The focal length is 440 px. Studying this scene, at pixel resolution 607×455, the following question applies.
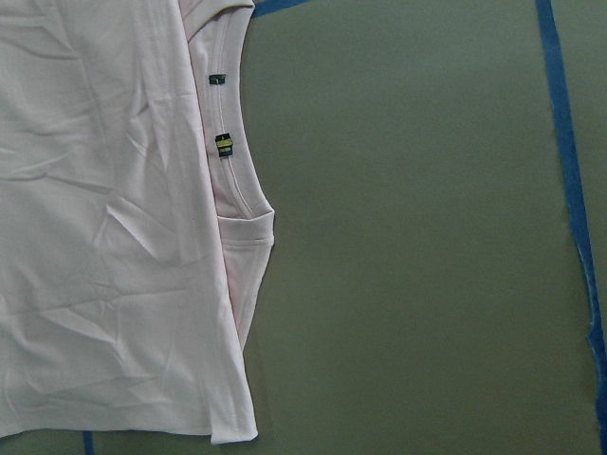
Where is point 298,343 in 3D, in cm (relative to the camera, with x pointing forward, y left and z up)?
(31.9, 0.5, -8.5)

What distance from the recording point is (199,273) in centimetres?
33.8

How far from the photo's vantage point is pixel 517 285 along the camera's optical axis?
0.910ft

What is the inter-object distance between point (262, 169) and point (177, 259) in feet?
0.32

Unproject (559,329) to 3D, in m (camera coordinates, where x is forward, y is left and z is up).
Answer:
(0.271, -0.158, -0.064)

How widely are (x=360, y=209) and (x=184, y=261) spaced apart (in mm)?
143

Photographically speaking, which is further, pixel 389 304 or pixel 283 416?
pixel 283 416

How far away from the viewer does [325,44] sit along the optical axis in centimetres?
30.9

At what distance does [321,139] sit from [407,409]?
19.5cm

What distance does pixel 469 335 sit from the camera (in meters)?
0.29

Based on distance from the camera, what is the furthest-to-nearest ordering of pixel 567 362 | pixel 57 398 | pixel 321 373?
pixel 57 398
pixel 321 373
pixel 567 362

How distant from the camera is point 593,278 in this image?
0.27 metres

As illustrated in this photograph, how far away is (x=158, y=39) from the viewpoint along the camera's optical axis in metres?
0.34

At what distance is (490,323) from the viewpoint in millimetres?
282

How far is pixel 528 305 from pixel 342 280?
0.12 meters

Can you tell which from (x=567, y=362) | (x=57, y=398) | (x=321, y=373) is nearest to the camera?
(x=567, y=362)

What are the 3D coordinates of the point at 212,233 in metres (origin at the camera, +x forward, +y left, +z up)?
(0.334, 0.070, -0.006)

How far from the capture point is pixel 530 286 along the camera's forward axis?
27.5 cm

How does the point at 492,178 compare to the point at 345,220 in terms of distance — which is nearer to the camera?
the point at 492,178

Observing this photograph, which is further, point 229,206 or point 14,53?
point 14,53

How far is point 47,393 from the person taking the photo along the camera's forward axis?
1.252 feet

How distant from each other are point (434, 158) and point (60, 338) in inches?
13.39

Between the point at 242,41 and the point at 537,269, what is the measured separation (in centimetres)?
25.7
